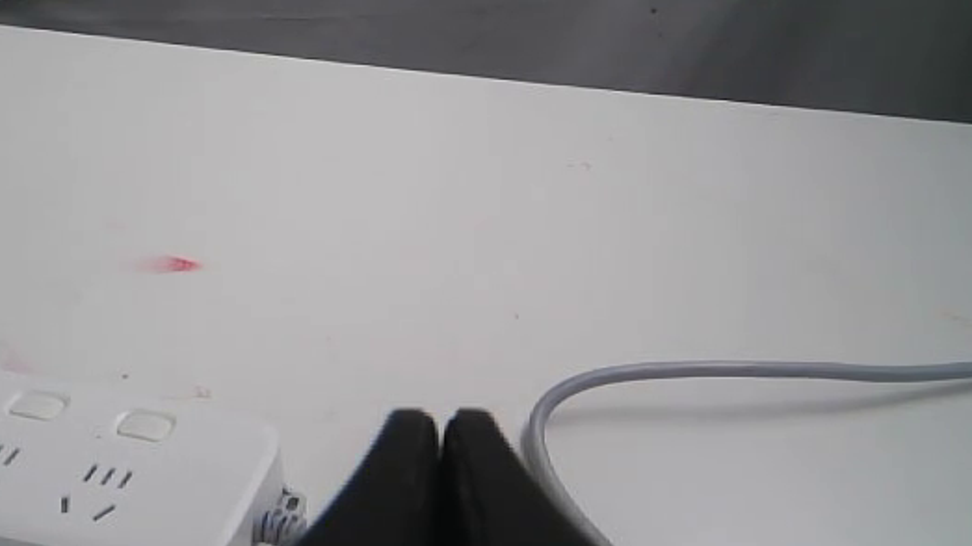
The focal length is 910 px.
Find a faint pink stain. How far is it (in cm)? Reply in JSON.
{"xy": [158, 262], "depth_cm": 46.8}
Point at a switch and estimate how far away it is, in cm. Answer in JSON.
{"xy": [145, 426], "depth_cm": 32.4}
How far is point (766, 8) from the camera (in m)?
1.210
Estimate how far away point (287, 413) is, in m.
0.382
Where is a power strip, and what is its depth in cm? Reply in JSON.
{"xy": [101, 494], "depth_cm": 29.8}
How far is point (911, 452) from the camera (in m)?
0.381
